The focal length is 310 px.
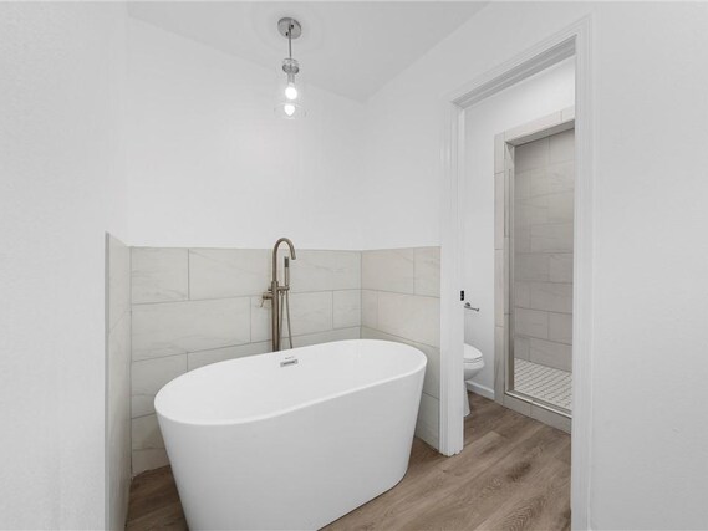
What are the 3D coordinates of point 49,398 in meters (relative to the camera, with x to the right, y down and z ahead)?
(-0.49, 0.21, 0.51)

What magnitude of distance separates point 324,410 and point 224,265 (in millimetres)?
1155

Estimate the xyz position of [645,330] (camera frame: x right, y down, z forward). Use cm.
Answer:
(103, 23, 105)

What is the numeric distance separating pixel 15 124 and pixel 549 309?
361 cm

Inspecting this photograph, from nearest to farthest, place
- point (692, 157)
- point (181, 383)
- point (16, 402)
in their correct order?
point (16, 402) < point (692, 157) < point (181, 383)

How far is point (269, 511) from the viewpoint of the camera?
47.8 inches

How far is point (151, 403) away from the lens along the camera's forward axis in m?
1.76

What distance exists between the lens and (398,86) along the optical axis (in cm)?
218

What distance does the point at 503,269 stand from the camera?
2.46 metres

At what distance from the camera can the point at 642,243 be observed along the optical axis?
1048 mm

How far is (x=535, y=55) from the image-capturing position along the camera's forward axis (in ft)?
4.51

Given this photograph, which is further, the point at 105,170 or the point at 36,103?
the point at 105,170

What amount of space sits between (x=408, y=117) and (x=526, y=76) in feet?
2.54

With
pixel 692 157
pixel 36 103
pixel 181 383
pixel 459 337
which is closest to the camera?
pixel 36 103

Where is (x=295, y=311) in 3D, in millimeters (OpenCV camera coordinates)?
(-413, 328, 2208)

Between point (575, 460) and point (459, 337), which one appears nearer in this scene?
point (575, 460)

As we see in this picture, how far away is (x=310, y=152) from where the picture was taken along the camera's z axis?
2.28 meters

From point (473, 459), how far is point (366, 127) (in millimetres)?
2473

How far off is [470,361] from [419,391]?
2.58ft

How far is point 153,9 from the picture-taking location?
64.9 inches

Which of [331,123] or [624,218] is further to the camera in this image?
[331,123]

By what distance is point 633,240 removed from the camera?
1.07m

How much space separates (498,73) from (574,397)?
1.56 m
